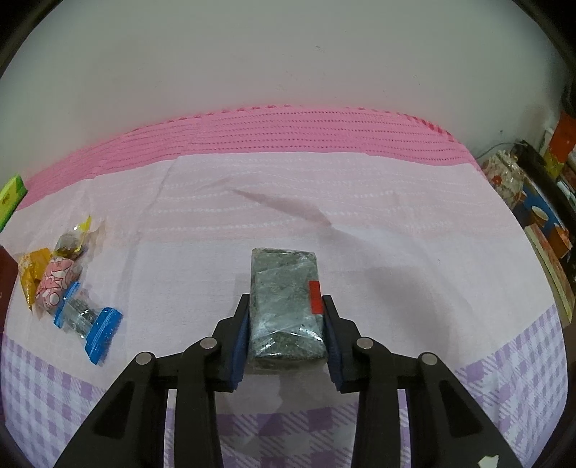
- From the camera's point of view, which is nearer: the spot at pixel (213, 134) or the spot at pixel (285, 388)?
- The spot at pixel (285, 388)
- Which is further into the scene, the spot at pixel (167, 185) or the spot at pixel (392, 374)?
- The spot at pixel (167, 185)
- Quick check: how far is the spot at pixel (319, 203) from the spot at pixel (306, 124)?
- 17 cm
